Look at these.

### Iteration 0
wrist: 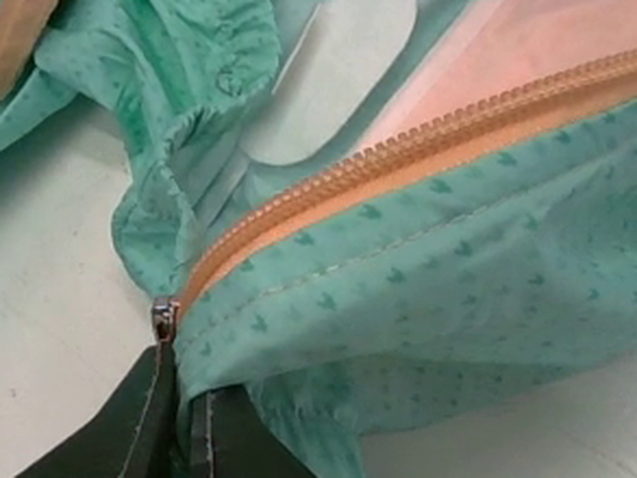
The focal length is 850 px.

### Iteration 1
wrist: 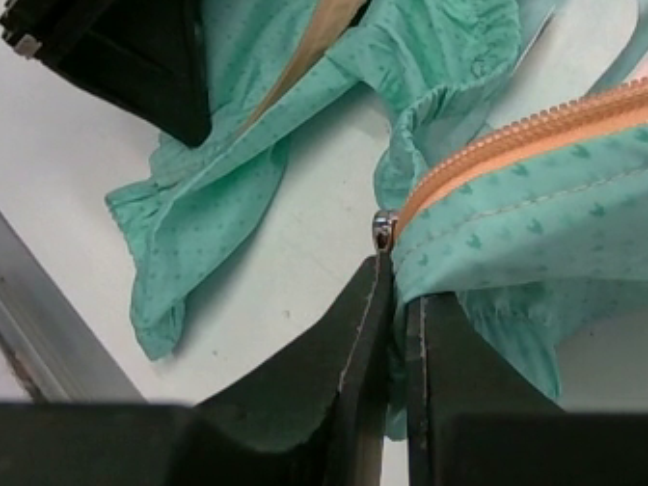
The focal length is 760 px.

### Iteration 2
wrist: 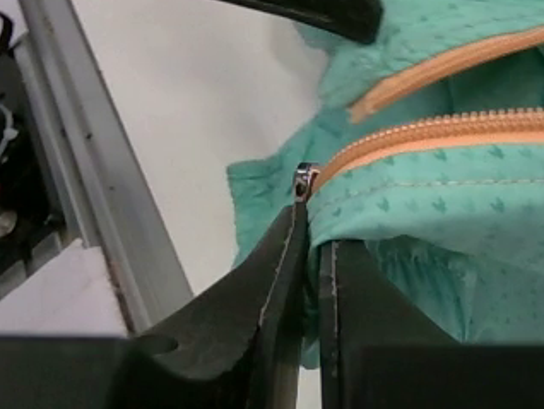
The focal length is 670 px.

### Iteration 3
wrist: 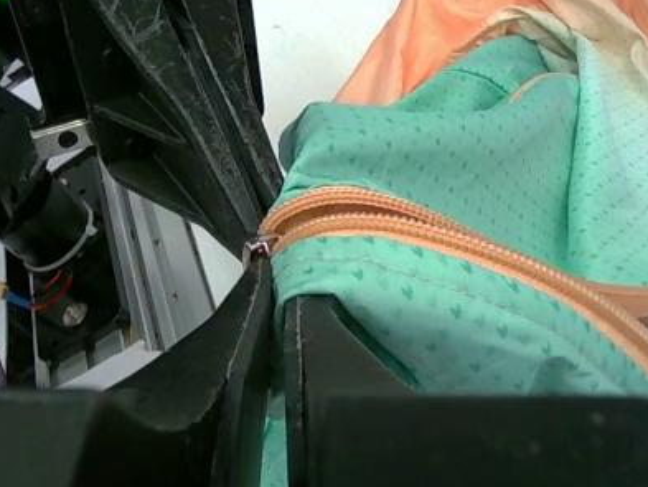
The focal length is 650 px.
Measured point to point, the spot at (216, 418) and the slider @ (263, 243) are 3 inches apart.
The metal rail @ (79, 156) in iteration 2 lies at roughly 19 inches from the camera.
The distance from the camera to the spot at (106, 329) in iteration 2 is 15 inches.
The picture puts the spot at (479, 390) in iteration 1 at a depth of 3 inches.
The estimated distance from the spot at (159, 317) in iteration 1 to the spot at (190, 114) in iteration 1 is 3 inches.
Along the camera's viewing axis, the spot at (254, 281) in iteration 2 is 4 inches out.
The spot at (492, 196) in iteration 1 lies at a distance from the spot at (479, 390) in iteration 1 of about 2 inches.
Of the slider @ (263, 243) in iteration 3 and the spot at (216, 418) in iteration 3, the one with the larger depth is the slider @ (263, 243) in iteration 3.
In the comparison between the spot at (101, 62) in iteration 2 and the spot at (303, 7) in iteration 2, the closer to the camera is the spot at (303, 7) in iteration 2.
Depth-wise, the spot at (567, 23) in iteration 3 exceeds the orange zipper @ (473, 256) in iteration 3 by 9 inches.
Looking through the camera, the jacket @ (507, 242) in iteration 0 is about 5 inches away.
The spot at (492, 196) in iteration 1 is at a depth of 5 inches.
